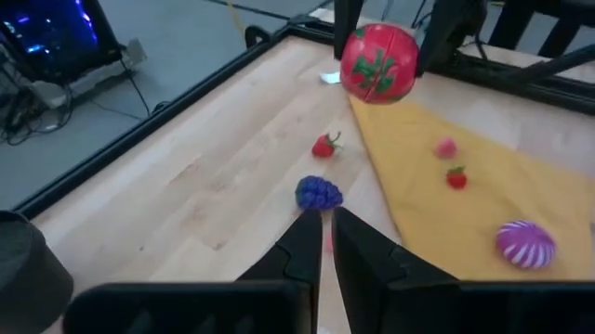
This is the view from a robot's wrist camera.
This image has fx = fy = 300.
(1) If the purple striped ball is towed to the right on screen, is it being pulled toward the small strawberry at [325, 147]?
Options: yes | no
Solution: no
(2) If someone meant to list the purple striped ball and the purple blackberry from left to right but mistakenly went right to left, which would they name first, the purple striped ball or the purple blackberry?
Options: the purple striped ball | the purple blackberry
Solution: the purple striped ball
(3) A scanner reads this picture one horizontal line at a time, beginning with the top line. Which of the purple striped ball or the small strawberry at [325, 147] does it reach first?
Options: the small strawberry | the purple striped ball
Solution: the small strawberry
